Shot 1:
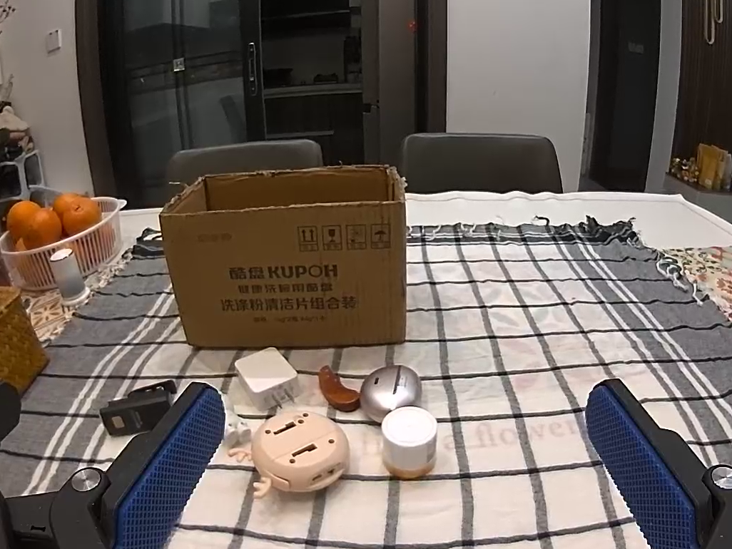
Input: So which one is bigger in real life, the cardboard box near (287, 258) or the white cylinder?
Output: cardboard box
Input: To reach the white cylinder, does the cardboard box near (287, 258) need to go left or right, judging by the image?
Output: right
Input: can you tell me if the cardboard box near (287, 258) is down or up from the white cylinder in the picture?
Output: up
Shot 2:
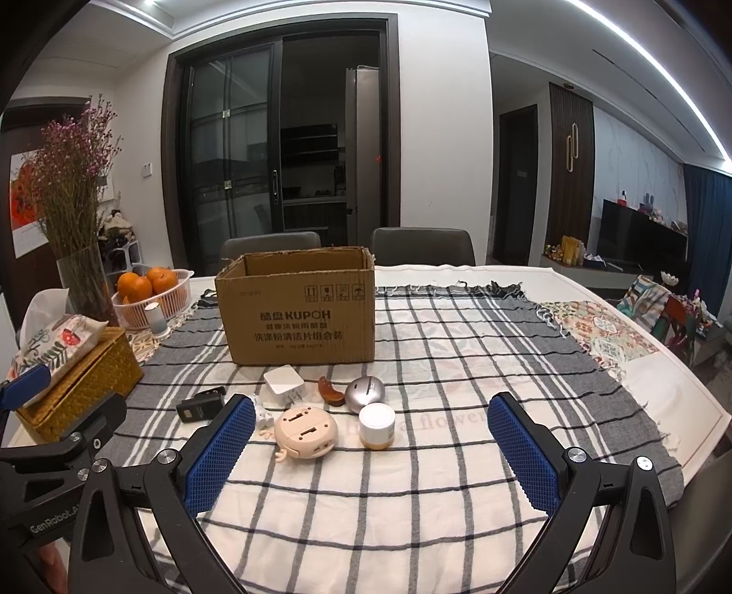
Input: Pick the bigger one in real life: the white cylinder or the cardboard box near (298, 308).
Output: cardboard box
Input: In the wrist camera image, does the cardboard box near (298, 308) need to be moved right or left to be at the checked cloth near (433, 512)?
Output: right
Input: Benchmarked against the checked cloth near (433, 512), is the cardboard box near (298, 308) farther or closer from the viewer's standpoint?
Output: farther
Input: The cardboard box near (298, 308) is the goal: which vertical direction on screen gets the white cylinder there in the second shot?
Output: up
